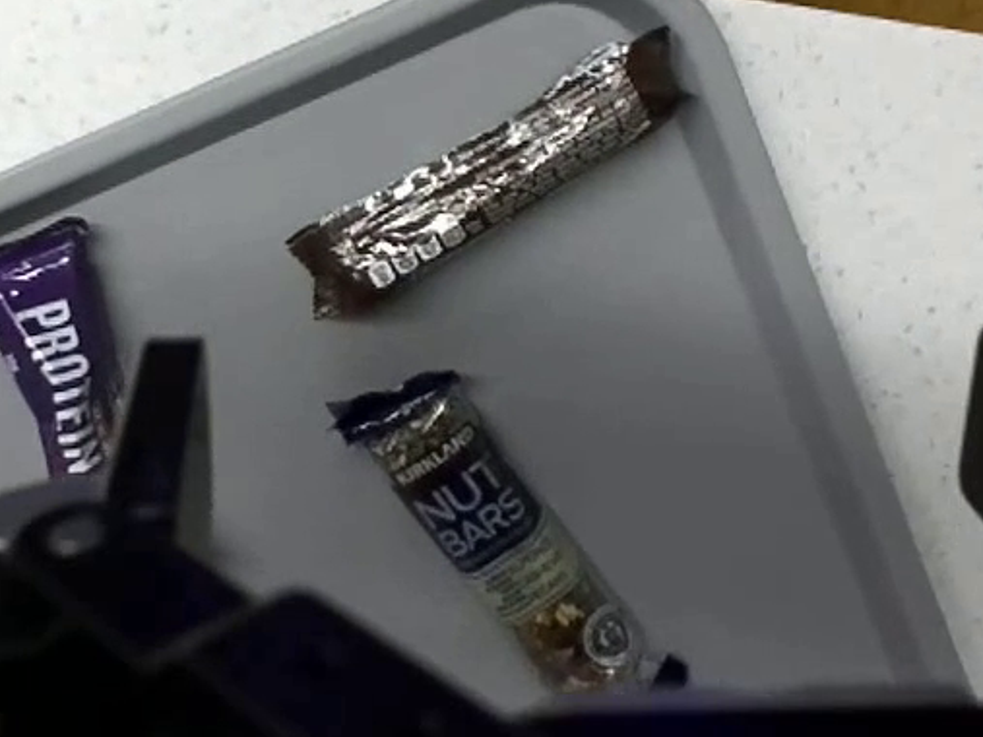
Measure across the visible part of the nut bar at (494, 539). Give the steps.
Actual size ≈ 3.6 cm
Edges: (458, 569), (541, 501)
Size in the image = √((541 − 458)² + (569 − 501)²) = 107 px
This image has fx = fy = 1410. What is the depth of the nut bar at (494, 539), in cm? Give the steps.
Distance = focal length × actual size ÷ size in the image = 1410 × 3.6 ÷ 107 = 47.4 cm
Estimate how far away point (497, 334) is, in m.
0.481
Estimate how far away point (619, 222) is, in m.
0.474
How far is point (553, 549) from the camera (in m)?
0.480
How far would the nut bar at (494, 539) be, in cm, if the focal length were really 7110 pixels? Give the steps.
Distance = focal length × actual size ÷ size in the image = 7110 × 3.6 ÷ 107 = 239.2 cm
